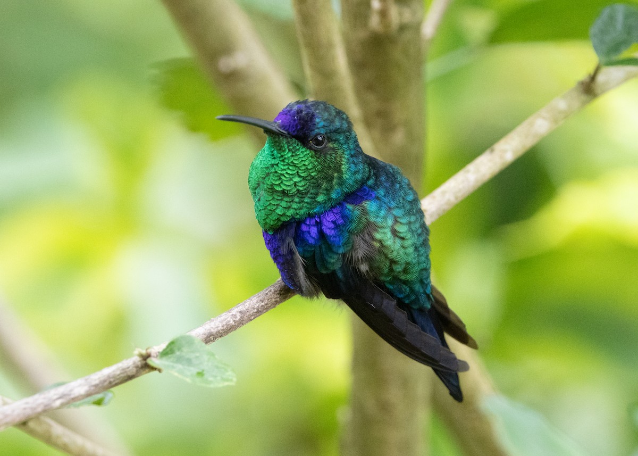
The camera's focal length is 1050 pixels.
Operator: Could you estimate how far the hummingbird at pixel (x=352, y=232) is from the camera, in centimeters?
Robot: Approximately 28.4 cm
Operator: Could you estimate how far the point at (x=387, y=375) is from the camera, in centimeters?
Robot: Approximately 32.2 cm
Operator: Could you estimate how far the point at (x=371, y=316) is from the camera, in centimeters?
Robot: Approximately 27.7 cm
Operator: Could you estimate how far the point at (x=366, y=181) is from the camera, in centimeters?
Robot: Approximately 29.0 cm
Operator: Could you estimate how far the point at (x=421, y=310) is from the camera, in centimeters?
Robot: Approximately 30.2 cm
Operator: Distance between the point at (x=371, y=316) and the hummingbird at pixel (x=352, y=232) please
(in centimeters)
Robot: Approximately 2.3 cm
